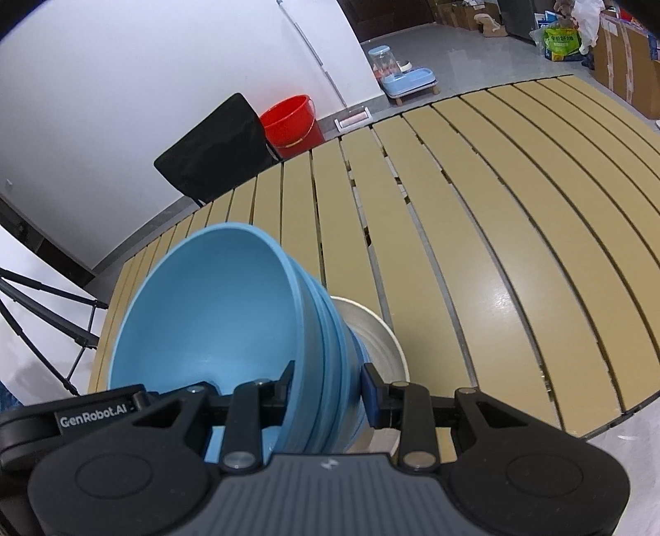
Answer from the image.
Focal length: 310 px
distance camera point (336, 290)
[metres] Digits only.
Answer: 0.328
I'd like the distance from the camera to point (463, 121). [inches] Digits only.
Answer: 15.3
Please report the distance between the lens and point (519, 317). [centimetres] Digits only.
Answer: 22.9
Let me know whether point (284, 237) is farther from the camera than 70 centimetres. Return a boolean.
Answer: false
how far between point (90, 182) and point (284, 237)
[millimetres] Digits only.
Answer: 2261
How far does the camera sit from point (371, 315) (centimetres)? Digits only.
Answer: 26.4
